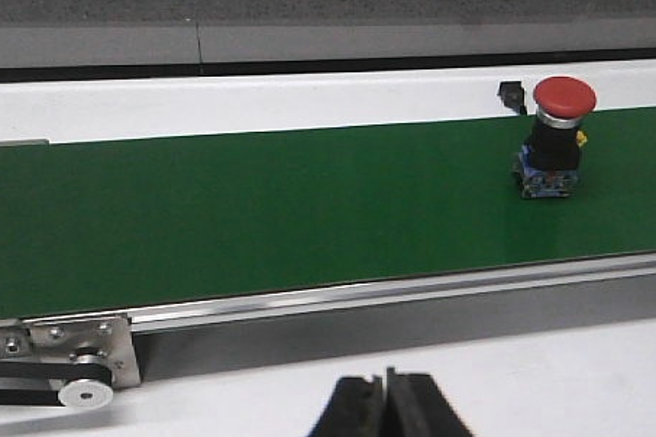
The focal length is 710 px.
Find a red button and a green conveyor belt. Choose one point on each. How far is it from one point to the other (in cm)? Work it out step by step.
Red button: at (564, 96), depth ≈ 42.3 cm
Green conveyor belt: at (29, 232), depth ≈ 41.9 cm
Offset across the image ≈ 32.5 cm
Depth offset = 42.3 − 41.9 = 0.4 cm
Total distance = √(offset across the image² + depth offset²) = √(32.5² + 0.4²) = 32.5 cm
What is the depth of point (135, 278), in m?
0.401
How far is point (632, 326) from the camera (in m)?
0.494
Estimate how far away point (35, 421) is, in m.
0.410
